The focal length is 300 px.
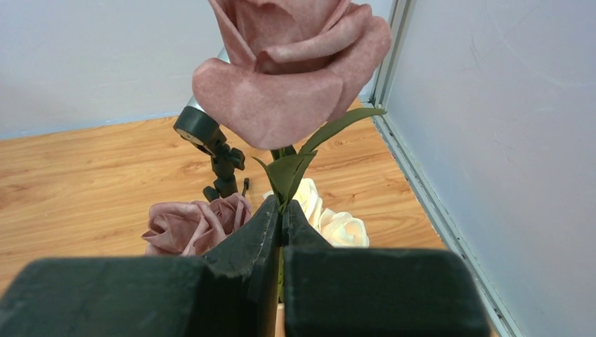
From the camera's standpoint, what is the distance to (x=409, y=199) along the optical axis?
0.50 m

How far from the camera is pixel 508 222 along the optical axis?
409mm

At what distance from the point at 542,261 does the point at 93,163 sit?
0.70m

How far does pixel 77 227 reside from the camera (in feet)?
1.50

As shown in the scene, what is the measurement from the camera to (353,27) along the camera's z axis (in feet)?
0.28

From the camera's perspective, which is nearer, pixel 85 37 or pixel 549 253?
pixel 549 253

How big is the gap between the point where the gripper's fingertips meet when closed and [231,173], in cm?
16.9

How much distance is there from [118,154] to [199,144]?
15.48 inches

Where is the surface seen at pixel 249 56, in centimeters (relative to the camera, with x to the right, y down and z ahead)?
(-1.2, -3.0, 8.2)

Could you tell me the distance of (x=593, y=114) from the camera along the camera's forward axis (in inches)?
11.35

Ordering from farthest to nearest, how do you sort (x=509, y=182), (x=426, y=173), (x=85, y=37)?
(x=426, y=173) > (x=85, y=37) > (x=509, y=182)

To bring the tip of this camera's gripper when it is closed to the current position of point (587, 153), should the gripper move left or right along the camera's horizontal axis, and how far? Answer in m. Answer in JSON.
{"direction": "right", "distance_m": 0.298}

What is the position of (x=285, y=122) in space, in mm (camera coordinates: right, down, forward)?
(-3, -13, 87)

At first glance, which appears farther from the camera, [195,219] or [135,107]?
[135,107]

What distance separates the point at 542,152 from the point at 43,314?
1.454 feet

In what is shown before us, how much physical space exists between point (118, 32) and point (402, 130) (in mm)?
565

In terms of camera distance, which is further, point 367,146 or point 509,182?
point 367,146

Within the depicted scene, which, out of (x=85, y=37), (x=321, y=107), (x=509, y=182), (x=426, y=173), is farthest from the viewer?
(x=426, y=173)

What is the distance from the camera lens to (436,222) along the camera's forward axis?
496 mm

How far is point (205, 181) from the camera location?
51.8 centimetres

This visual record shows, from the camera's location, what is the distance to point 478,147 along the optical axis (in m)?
0.44

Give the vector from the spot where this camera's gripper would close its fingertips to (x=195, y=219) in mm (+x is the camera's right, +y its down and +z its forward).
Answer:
(-52, 13, 25)

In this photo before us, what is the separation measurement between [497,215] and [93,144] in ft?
2.29

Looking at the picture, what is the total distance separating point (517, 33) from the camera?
349 millimetres

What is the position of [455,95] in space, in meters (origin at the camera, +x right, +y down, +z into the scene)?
(0.252, -0.112, 0.471)

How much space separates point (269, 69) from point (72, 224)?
0.52 meters

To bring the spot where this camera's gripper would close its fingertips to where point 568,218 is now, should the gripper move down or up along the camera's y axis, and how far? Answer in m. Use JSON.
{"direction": "down", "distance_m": 0.039}
